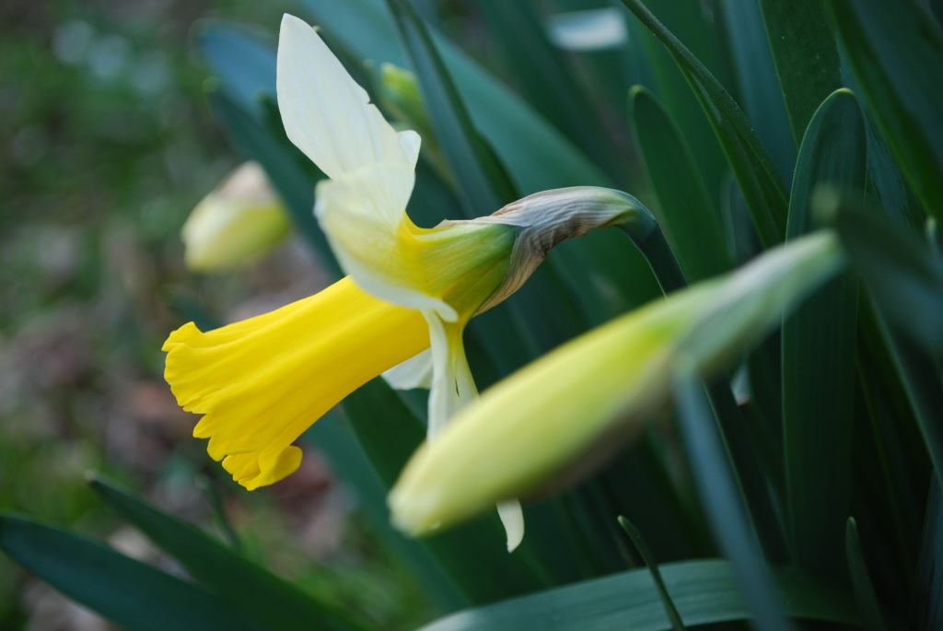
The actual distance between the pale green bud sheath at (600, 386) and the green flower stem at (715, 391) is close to 0.061 m.
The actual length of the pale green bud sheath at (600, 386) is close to 0.058 m.
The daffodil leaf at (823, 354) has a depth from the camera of 0.154 m.
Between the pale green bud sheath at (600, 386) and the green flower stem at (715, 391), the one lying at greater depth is the green flower stem.
